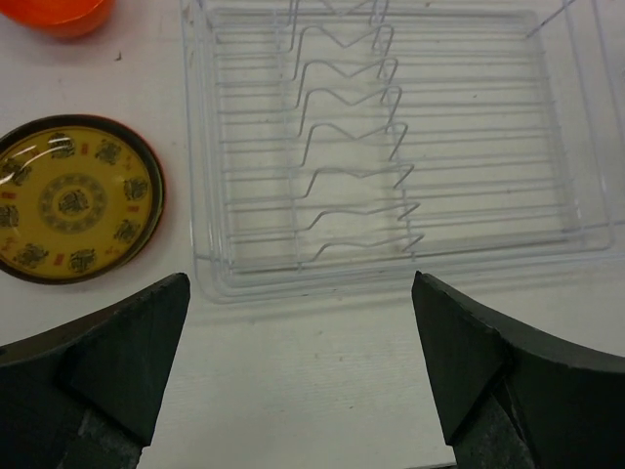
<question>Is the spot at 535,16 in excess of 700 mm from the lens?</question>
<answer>No</answer>
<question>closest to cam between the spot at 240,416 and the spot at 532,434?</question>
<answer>The spot at 532,434</answer>
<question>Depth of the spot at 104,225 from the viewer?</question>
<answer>~332 mm</answer>
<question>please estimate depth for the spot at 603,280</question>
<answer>~415 mm</answer>
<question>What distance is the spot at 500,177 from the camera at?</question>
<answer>~416 mm</answer>
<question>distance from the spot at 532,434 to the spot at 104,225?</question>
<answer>~351 mm</answer>
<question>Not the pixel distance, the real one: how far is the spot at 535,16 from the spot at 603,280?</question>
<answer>~320 mm</answer>
